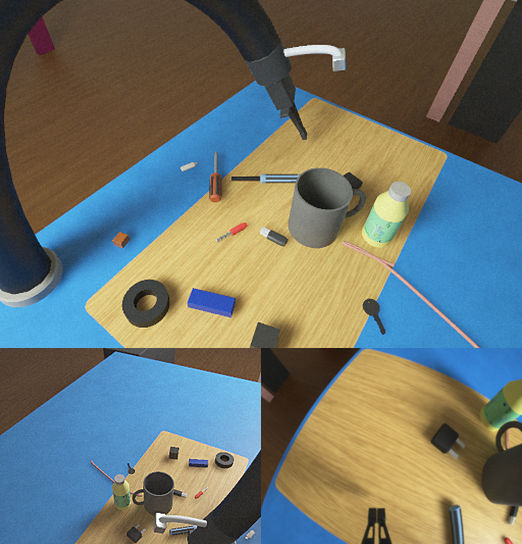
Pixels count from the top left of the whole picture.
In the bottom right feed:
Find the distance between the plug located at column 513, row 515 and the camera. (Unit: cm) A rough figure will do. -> 17
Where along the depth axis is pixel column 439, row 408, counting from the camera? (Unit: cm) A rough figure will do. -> 23
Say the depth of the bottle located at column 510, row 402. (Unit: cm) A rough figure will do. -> 15
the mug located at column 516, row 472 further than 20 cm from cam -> No
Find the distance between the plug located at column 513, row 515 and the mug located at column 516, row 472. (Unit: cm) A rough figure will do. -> 13
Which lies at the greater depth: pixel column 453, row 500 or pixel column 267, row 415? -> pixel column 267, row 415
